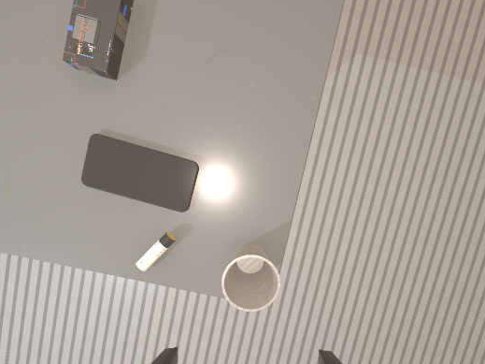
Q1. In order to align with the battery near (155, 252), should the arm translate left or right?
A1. left

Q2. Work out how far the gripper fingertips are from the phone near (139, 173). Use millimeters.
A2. around 315mm

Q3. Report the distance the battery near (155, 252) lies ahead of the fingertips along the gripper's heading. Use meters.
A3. around 0.243m

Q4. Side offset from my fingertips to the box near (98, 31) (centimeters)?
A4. 19.4cm to the left

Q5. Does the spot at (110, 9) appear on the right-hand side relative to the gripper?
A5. no

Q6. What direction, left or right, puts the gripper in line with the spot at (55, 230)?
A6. left

